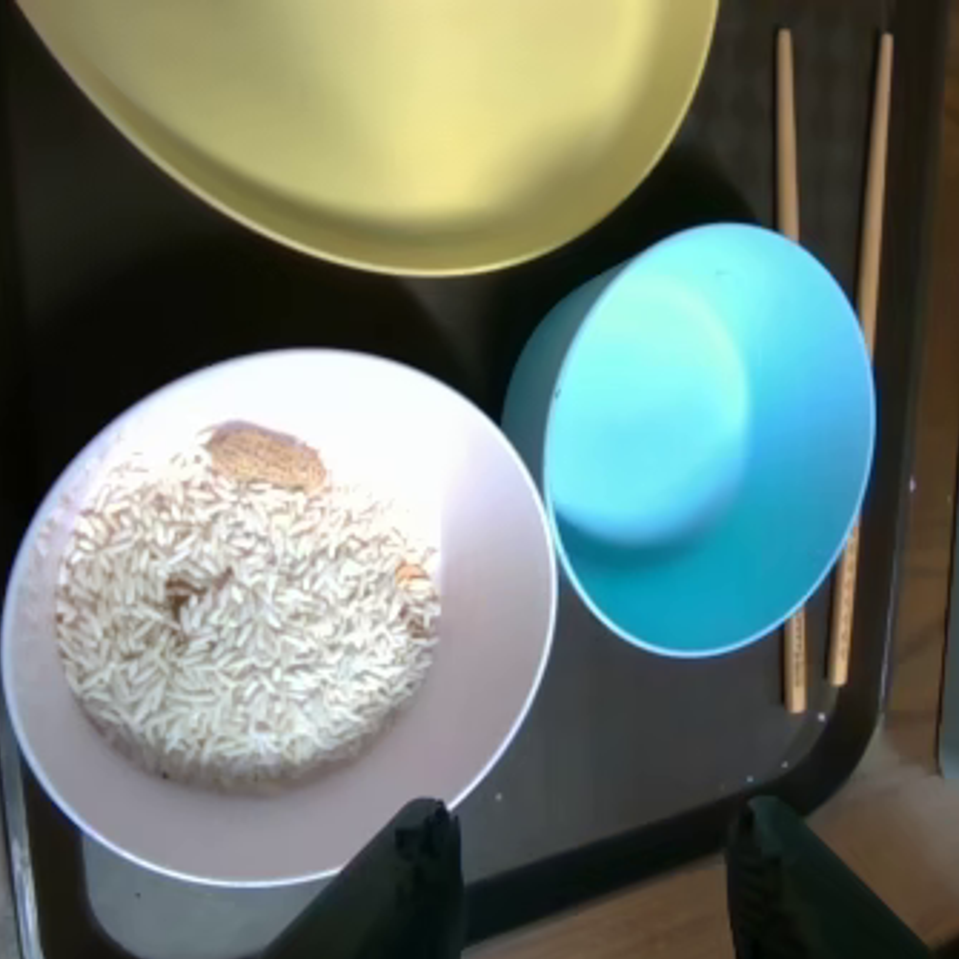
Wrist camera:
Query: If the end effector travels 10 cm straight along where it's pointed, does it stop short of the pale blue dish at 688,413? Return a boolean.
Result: true
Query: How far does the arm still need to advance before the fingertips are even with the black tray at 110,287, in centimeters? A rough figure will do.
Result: 14
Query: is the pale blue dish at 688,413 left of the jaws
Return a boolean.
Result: false
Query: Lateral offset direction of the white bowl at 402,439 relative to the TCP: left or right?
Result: left
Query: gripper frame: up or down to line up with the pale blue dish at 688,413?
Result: down
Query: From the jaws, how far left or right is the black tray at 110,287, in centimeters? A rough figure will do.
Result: 11 to the left
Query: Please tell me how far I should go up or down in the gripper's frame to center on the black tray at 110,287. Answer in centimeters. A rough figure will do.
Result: 3 up
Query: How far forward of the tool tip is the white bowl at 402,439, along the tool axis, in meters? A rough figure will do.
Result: 0.15
